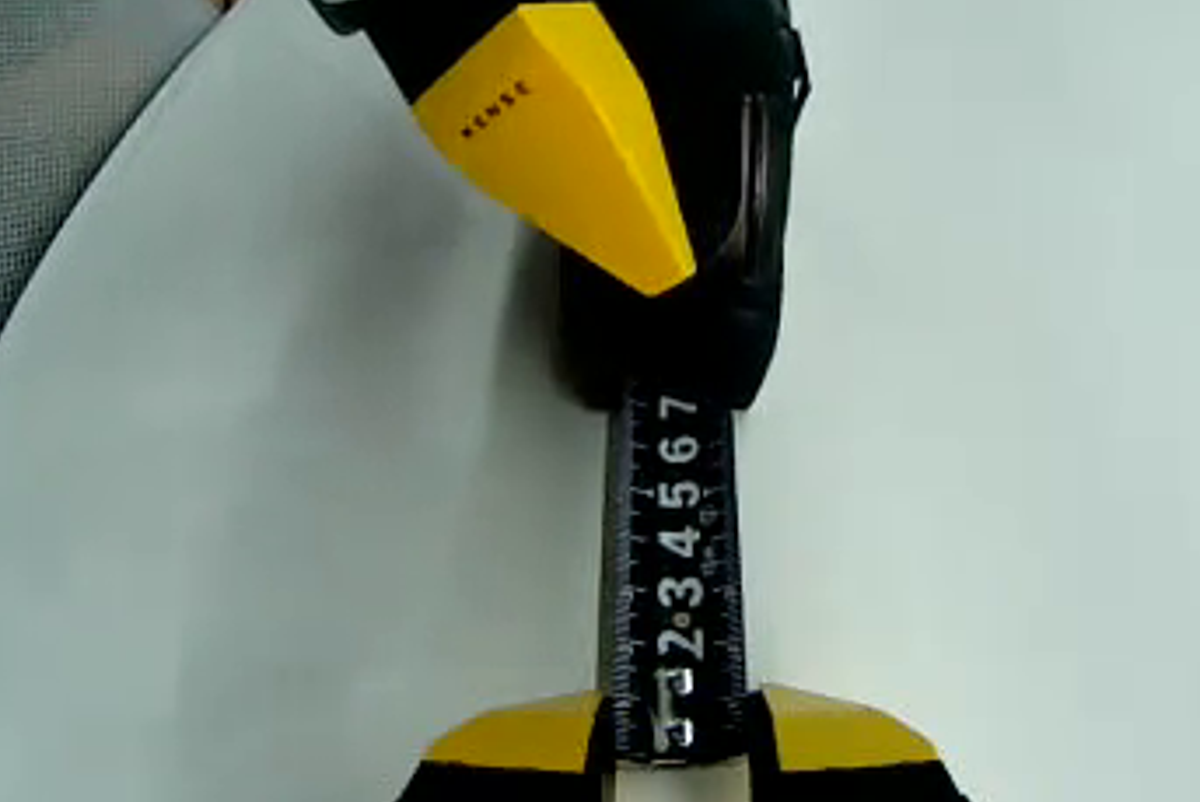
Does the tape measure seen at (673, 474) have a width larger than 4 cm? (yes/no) no
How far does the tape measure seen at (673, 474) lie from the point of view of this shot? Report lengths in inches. 5.4
